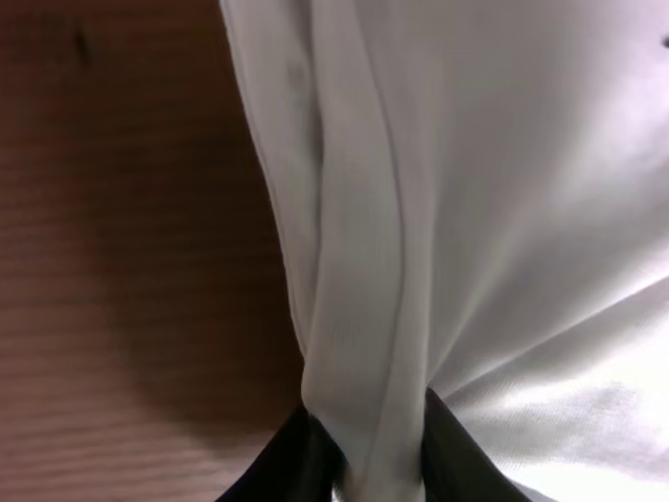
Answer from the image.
Operator: Is pixel (x=637, y=60) more remote from the camera than pixel (x=587, y=430)? Answer yes or no.
Robot: no
Operator: Estimate the camera's range to pixel (x=537, y=166).
Robot: It's about 3.1 inches away.
Operator: distance camera pixel (x=152, y=333)
Robot: 3.7 inches or so.
Operator: how far away is pixel (x=152, y=333) from pixel (x=68, y=201)
Robot: Approximately 1.2 inches.
